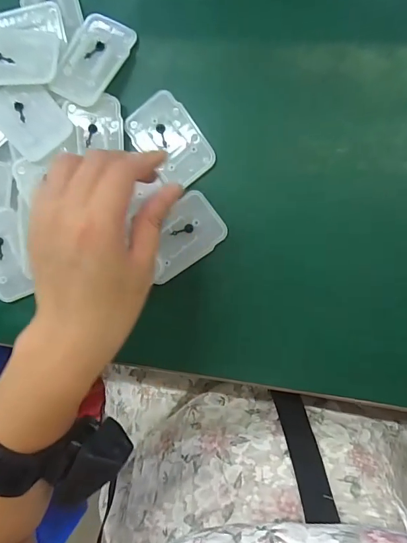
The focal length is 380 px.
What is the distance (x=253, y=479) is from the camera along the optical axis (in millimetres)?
289

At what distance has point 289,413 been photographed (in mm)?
326

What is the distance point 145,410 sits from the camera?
15.96 inches

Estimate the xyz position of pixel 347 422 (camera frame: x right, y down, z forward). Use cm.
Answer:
(12.2, 12.8, 32.4)

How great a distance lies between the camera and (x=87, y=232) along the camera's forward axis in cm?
19.1

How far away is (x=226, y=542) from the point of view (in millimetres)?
208

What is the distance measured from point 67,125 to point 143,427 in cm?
29.8

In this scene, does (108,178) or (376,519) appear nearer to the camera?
(108,178)

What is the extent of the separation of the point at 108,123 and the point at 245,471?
0.28 m

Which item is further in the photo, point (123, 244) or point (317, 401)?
point (317, 401)

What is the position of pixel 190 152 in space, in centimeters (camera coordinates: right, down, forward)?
(-1.0, -8.8, 28.3)

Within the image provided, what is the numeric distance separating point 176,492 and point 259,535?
4.77 inches

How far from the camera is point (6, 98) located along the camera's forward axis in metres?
0.28

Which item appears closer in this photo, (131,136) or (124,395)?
(131,136)

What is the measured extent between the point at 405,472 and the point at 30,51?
42.8 cm

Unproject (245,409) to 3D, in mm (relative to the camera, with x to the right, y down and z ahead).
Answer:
(39, 129, 357)

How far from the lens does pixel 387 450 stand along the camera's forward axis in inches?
12.41

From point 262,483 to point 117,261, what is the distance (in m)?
0.20

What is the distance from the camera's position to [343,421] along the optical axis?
325 millimetres

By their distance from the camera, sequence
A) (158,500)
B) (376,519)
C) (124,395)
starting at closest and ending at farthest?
(376,519)
(158,500)
(124,395)

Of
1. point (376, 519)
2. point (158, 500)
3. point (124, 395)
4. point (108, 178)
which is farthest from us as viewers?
point (124, 395)

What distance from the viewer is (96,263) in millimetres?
195

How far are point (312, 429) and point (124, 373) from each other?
213 mm
